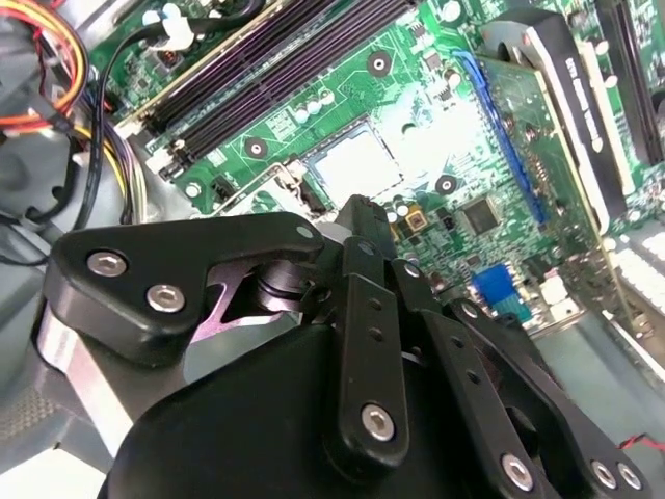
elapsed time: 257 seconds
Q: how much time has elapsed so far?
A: 257 seconds have elapsed.
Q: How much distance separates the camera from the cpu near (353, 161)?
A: The depth of the cpu near (353, 161) is 0.219 meters.
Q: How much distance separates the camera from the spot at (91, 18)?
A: The range from the camera to the spot at (91, 18) is 0.192 meters.
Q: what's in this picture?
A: a black robotic gripper with several jointed fingers is reaching over a green computer motherboard inside a case, with colourful cables off to the left.
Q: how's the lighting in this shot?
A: bright, with some blown-out glare
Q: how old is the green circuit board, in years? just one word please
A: unknown
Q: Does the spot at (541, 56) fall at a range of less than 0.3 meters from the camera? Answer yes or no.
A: Yes
